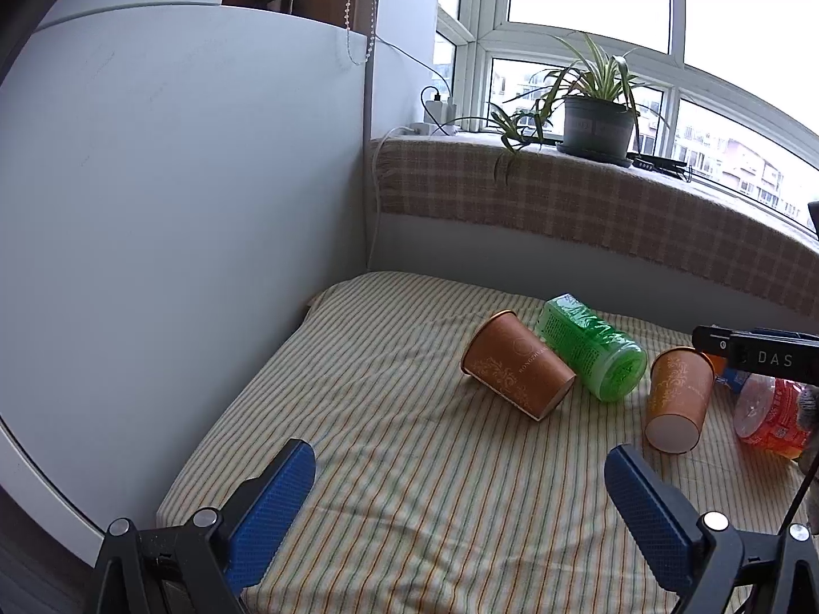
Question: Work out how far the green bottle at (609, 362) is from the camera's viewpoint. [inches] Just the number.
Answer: 11.4

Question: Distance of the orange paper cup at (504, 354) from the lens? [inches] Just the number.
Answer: 11.3

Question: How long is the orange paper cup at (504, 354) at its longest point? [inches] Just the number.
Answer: 3.5

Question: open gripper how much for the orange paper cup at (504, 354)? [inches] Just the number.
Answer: 2.2

